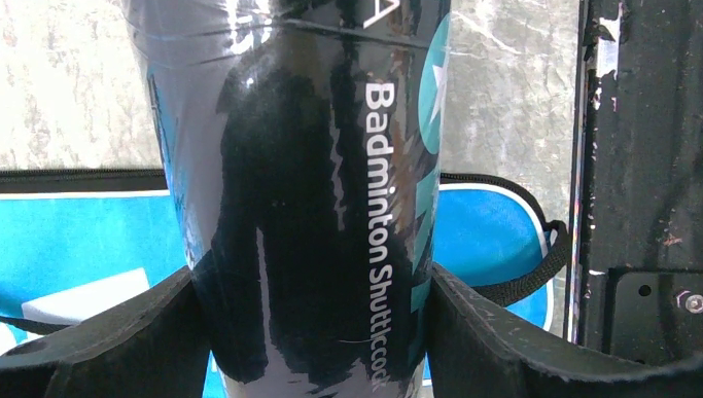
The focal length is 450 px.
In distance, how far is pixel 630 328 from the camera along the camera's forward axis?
236 millimetres

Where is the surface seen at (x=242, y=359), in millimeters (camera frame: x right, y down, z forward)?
(-27, 39, 106)

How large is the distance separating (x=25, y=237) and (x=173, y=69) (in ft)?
0.803

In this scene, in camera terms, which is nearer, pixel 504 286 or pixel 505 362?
pixel 505 362

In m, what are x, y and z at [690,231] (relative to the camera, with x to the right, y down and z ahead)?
(0.180, 0.018, 0.237)

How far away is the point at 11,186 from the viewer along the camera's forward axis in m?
0.257

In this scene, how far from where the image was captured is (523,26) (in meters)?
0.242

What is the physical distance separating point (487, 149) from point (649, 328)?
0.128m

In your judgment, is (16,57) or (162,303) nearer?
(162,303)

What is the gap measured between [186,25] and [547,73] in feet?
0.713

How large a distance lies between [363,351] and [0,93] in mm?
290

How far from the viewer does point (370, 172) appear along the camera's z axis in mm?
85

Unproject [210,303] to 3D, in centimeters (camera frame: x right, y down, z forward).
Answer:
(-3.4, 2.5, 10.5)

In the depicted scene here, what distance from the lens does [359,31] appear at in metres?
0.074

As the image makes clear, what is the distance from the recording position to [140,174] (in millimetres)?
258

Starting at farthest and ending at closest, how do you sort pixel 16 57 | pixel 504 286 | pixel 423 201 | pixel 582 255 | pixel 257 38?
pixel 16 57 → pixel 582 255 → pixel 504 286 → pixel 423 201 → pixel 257 38

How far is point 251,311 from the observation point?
9.7 centimetres

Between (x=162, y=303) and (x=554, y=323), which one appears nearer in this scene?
(x=162, y=303)

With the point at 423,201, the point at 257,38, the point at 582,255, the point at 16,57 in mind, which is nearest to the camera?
the point at 257,38

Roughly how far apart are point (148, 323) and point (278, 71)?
0.058m

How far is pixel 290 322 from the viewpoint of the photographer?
97 millimetres

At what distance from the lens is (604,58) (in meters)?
0.239
